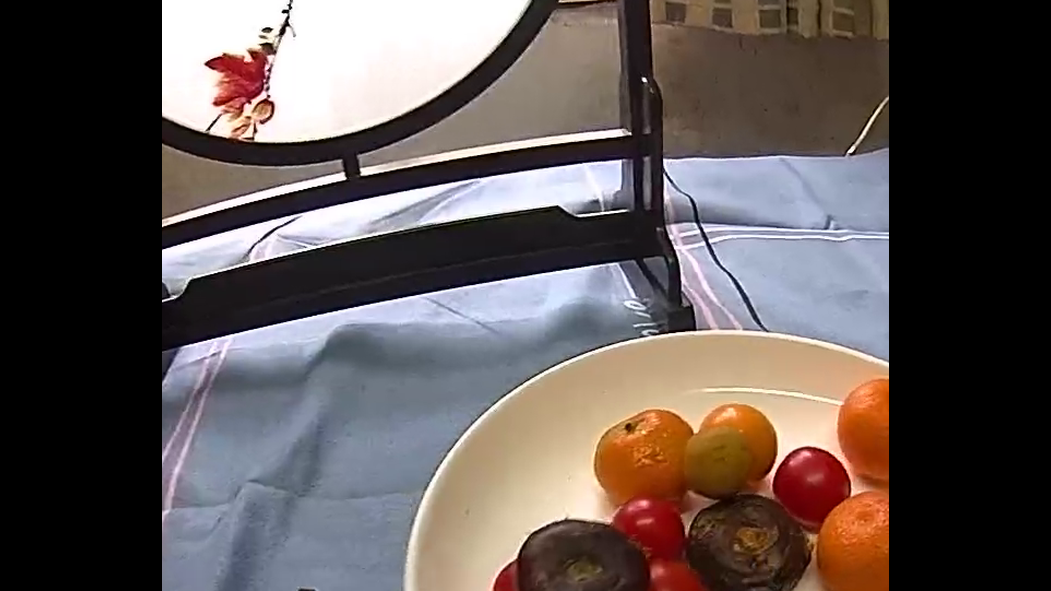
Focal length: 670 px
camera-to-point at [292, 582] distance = 252 mm
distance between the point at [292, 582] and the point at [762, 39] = 1076 mm
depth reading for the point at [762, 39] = 1029 mm
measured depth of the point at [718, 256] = 474 mm
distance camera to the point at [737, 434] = 241 mm
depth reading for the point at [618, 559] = 193 mm
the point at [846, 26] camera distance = 866 mm
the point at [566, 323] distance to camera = 413 mm
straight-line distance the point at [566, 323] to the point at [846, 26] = 770 mm
